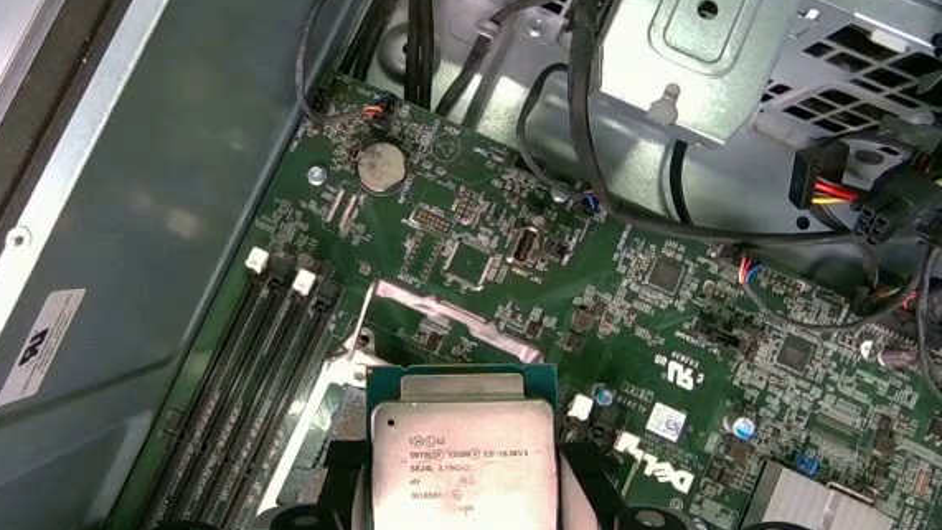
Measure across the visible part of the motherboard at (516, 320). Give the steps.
Real size ~ 27.7 cm
Endpoints: (211, 307), (905, 338)
Size in the image = sqrt((905 - 211)**2 + (338 - 307)**2) = 695 px
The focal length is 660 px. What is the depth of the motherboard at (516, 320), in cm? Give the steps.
Depth = focal length * real size / size in the image = 660 * 27.7 / 695 = 26.3 cm
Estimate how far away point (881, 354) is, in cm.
25.5
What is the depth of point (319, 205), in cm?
27.2
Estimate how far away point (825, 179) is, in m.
0.226
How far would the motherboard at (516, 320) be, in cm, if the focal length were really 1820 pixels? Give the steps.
Depth = focal length * real size / size in the image = 1820 * 27.7 / 695 = 72.5 cm
